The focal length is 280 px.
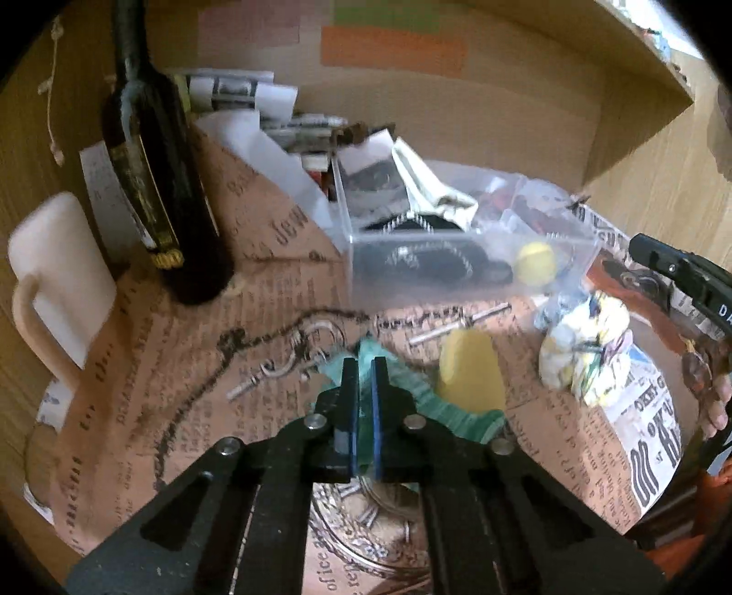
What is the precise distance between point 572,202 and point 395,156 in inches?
17.09

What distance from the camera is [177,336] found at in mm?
200

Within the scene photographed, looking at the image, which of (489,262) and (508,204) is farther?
(508,204)

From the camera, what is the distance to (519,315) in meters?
0.227

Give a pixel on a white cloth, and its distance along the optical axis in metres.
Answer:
(430,188), 0.262 metres

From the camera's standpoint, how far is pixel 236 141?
8.44 inches

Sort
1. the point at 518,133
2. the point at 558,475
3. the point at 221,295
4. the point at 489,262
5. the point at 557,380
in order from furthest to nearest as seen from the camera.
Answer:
the point at 518,133
the point at 221,295
the point at 489,262
the point at 557,380
the point at 558,475

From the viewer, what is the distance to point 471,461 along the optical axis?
0.063m

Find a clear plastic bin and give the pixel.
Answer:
(458,256)

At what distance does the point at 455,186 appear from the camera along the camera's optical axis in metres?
0.329

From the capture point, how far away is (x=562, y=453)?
129 mm

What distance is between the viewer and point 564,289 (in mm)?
254

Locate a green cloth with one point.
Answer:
(440, 409)

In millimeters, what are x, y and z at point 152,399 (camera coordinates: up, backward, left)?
(-77, -153, 159)

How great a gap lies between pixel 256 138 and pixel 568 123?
52.0 centimetres

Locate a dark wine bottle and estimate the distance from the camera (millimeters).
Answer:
[160,183], 155 millimeters

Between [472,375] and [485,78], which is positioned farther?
[485,78]

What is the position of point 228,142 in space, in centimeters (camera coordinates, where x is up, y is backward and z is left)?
(14.2, -21.0, 12.7)

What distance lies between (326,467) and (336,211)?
28.8 centimetres

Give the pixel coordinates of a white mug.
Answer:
[55,275]

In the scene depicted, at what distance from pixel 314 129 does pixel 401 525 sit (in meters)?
0.329

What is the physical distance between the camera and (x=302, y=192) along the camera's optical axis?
27.8cm

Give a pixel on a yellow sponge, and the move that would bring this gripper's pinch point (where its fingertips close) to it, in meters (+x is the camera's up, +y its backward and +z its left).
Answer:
(471, 371), offset (-0.009, -0.018, -0.061)
